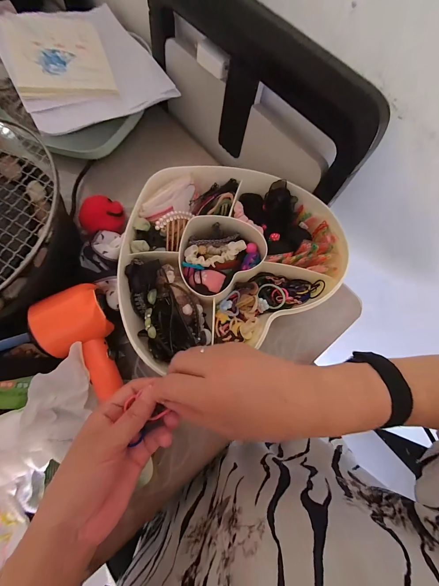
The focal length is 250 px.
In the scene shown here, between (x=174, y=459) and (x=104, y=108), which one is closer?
(x=174, y=459)

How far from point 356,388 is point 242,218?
0.758 ft

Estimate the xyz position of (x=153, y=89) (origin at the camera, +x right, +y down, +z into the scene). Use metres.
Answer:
(-0.103, -0.314, 0.385)

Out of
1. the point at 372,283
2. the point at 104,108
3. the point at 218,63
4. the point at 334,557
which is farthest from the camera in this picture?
the point at 372,283

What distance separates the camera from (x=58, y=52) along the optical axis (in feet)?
1.255

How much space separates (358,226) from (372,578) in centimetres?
34.6

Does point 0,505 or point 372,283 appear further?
point 372,283

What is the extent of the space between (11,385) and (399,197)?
1.597 ft

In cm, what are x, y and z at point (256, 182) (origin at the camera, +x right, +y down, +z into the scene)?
(5.2, -15.4, 34.8)

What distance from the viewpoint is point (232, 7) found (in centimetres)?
27.0

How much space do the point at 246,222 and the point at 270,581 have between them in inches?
12.77

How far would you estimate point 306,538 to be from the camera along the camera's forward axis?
18.0cm

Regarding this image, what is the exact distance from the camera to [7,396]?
270 mm

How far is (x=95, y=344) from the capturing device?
30.3cm

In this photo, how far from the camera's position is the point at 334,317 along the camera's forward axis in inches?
13.90

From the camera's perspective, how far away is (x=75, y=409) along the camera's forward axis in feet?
0.941

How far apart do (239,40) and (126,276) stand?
307 mm

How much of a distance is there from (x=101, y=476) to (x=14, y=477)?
0.164 m

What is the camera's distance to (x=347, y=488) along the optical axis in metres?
0.241

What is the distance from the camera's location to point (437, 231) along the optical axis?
29.1cm

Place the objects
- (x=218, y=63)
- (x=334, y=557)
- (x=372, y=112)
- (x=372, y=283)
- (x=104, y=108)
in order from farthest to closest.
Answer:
(x=372, y=283) > (x=104, y=108) > (x=218, y=63) > (x=372, y=112) > (x=334, y=557)

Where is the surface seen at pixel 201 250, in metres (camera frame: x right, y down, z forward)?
(-0.024, -0.054, 0.320)

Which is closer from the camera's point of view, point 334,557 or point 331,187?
point 334,557
